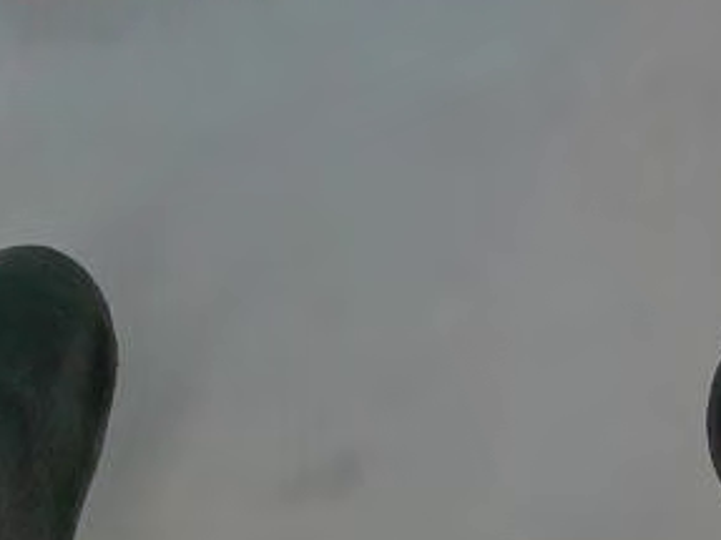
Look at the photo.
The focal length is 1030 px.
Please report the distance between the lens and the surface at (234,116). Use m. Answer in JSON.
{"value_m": 0.222}
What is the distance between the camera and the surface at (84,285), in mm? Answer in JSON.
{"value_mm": 99}
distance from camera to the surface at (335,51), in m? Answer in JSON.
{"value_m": 0.222}
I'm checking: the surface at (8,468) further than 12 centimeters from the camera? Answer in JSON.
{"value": false}
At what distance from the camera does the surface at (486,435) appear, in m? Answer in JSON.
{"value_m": 0.303}
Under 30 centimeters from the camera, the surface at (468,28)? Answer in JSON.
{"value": true}
